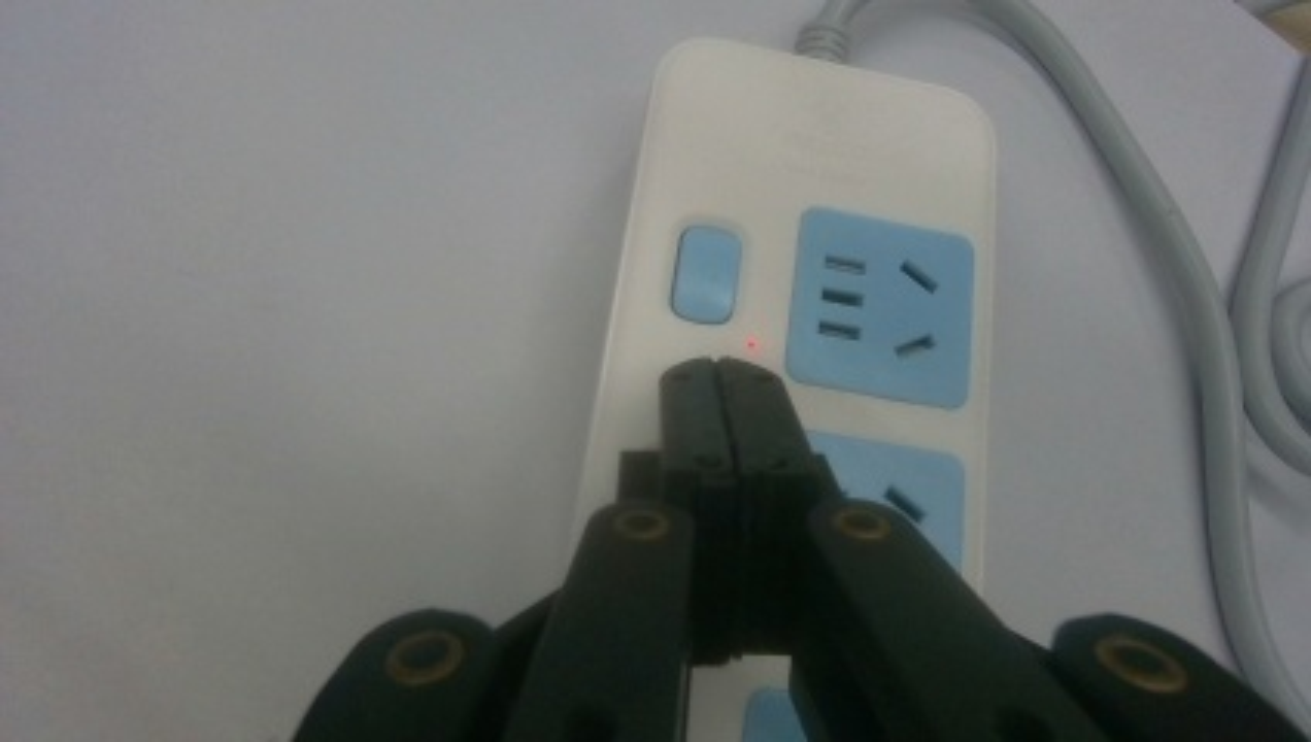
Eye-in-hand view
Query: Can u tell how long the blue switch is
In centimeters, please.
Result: 1.8cm
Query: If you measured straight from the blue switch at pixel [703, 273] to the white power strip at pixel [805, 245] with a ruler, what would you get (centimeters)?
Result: 2.0cm
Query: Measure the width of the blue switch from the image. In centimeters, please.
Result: 1.1cm
